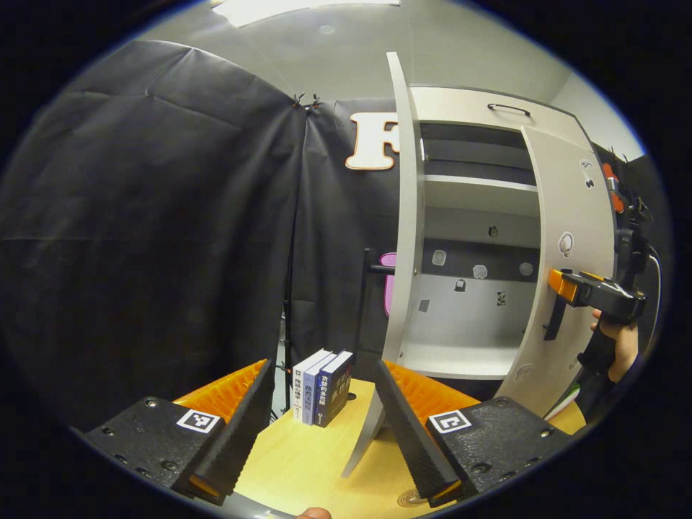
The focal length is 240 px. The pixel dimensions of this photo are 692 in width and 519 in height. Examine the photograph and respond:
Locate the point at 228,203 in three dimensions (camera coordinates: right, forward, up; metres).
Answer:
(-0.297, 0.522, 0.165)

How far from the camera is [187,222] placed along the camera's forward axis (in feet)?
1.39

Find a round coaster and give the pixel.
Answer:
(409, 498)

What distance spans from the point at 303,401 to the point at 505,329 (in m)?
0.67

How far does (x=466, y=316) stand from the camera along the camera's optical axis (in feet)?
2.04

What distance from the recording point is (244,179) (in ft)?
1.81

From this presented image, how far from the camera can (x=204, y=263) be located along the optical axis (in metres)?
0.48

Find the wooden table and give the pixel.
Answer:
(306, 460)

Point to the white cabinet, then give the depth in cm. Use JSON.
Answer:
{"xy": [478, 187], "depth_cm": 41.7}

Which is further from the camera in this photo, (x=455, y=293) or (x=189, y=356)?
(x=455, y=293)

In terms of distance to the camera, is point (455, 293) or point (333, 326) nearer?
point (455, 293)

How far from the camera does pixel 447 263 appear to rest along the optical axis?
2.141 feet

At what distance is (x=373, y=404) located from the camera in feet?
0.65

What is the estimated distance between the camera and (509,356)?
0.43 meters

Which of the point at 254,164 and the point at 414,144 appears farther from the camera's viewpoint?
the point at 254,164

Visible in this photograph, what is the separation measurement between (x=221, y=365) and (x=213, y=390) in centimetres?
60.3

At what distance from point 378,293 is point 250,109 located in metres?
0.80

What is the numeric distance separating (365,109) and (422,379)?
96.1 centimetres

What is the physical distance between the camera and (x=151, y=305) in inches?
13.86

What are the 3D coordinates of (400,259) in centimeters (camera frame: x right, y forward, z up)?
(4.4, 18.3, 0.0)
